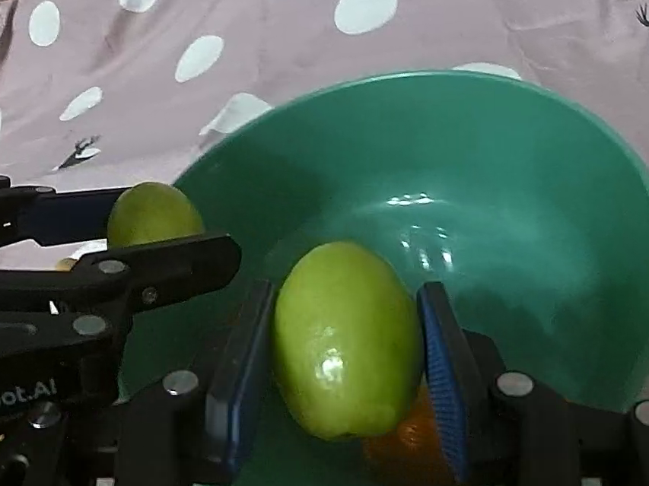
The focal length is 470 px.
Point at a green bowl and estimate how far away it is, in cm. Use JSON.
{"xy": [491, 186], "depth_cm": 22.9}
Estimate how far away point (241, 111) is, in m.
0.380
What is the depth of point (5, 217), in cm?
12.5
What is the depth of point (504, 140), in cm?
21.4
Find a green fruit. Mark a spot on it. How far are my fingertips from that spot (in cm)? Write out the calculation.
Where the fingertips would meet: pixel (356, 306), depth ≈ 12.9 cm
Green fruit: pixel (347, 331), depth ≈ 9.5 cm
Ahead = object depth − fingertip depth = 9.5 − 12.9 = -3.4 cm
Right of the fingertips ≈ -0.2 cm
Down from the fingertips ≈ -0.4 cm
Straight-line distance = √(ahead² + right² + down²) = √((-3.4)² + (-0.2)² + (-0.4)²) = 3.4 cm
